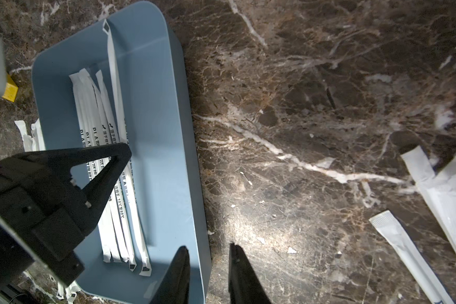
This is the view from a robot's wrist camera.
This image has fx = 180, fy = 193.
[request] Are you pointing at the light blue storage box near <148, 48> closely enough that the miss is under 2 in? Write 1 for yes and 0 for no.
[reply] 0
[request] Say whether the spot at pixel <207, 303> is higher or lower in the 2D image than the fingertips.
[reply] lower
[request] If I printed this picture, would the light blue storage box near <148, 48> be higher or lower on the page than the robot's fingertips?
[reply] higher
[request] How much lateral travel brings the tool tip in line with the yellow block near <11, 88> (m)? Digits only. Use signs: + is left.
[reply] 0.317
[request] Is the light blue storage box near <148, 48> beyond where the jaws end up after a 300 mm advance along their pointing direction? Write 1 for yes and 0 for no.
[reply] 0
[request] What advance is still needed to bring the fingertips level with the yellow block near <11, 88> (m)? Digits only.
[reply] 0.228
